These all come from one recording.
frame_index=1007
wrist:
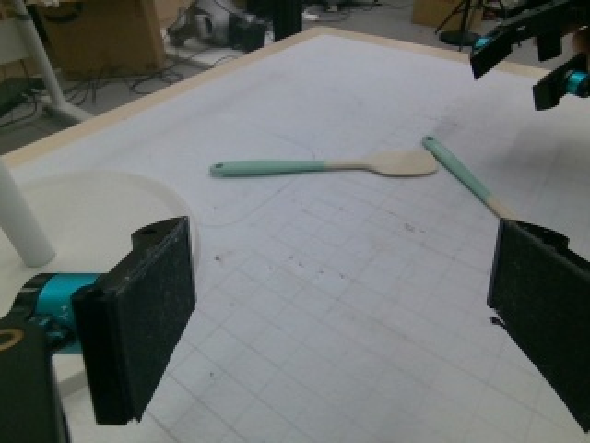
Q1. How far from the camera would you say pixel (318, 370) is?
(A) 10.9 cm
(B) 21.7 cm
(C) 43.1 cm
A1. (B) 21.7 cm

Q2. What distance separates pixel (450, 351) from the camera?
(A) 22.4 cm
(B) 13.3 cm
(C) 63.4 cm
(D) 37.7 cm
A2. (A) 22.4 cm

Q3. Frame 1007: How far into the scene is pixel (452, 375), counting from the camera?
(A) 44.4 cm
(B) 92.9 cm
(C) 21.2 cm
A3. (C) 21.2 cm

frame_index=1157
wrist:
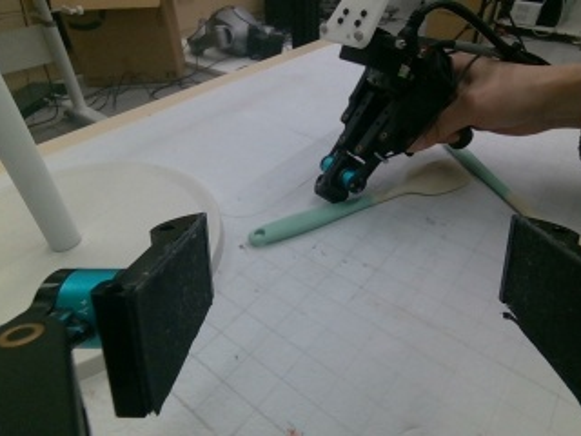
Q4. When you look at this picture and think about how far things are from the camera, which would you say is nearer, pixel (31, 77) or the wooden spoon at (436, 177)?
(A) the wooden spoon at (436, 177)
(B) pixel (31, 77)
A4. (A) the wooden spoon at (436, 177)

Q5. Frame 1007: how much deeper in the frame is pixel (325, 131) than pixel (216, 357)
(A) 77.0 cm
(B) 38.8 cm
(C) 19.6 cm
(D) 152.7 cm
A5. (C) 19.6 cm

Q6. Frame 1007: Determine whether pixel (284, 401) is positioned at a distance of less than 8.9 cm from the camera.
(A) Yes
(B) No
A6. (B) No

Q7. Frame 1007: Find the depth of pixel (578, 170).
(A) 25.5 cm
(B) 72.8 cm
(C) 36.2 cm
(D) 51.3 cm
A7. (C) 36.2 cm

